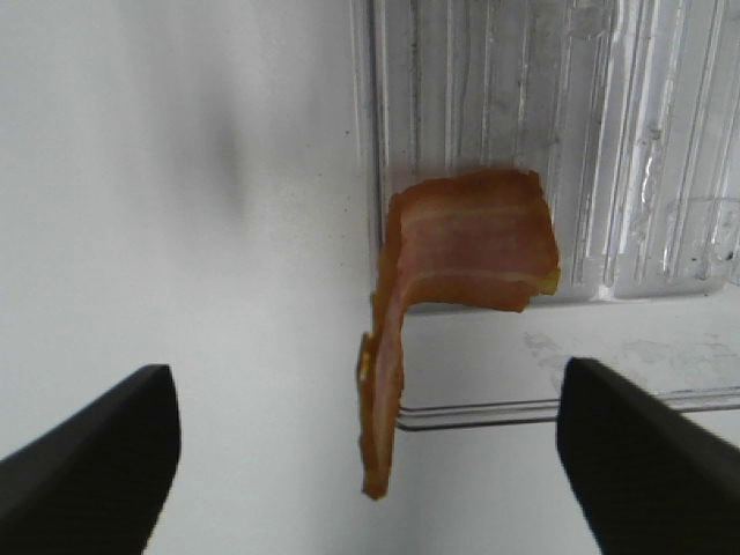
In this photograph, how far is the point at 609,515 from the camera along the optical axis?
10.1 cm

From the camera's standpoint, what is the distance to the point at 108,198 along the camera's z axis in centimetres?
17.9

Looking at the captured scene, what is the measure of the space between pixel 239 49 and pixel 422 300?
0.318 feet

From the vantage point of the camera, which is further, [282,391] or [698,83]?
[282,391]

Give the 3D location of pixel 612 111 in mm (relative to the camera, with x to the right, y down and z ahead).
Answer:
(75, -43, 177)

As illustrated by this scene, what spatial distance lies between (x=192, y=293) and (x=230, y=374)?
3.4 centimetres

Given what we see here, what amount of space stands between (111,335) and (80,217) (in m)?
0.043

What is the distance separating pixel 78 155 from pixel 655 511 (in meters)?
0.171

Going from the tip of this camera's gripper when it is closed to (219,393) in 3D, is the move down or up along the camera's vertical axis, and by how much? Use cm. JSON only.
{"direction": "down", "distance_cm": 2.0}

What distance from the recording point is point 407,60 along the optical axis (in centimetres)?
16.8

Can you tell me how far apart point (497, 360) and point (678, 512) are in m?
0.098

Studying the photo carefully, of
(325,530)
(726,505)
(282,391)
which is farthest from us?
(325,530)

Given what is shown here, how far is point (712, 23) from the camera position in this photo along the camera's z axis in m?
0.169

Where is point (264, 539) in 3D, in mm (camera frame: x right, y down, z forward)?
(-43, 119, 238)

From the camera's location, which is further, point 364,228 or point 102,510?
point 364,228

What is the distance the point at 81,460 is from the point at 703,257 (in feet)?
0.647

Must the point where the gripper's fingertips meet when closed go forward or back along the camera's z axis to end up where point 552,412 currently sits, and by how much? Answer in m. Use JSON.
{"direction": "forward", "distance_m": 0.039}

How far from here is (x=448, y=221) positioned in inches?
7.06

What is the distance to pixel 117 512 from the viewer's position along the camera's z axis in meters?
0.093

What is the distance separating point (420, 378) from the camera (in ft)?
0.564

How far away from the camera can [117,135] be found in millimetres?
172

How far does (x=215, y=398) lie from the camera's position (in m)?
0.210

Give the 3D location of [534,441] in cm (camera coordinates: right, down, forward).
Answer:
(6.6, 7.4, 22.6)

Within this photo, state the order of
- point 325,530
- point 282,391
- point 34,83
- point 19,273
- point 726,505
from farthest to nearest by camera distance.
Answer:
point 325,530, point 282,391, point 19,273, point 34,83, point 726,505

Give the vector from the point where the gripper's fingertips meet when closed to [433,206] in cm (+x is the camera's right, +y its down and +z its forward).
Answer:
(2.0, -4.6, 5.5)

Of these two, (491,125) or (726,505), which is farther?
(491,125)

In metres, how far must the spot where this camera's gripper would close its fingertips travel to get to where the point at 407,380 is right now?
0.052
